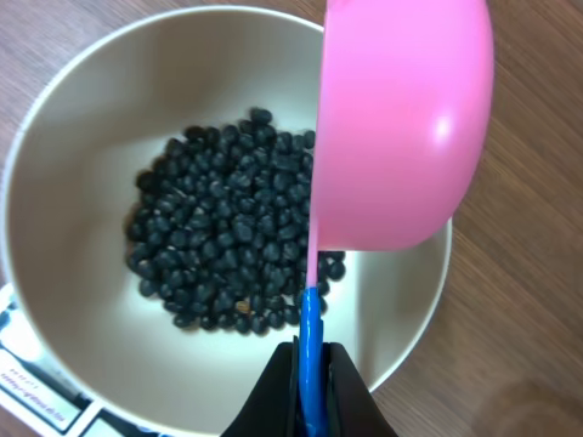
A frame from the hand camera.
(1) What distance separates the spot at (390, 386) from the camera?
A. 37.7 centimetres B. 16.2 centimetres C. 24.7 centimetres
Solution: C. 24.7 centimetres
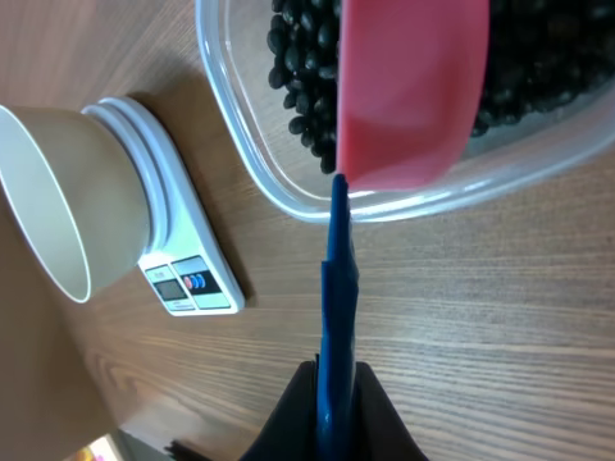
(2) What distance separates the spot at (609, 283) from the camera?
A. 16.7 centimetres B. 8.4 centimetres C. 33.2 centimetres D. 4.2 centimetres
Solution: A. 16.7 centimetres
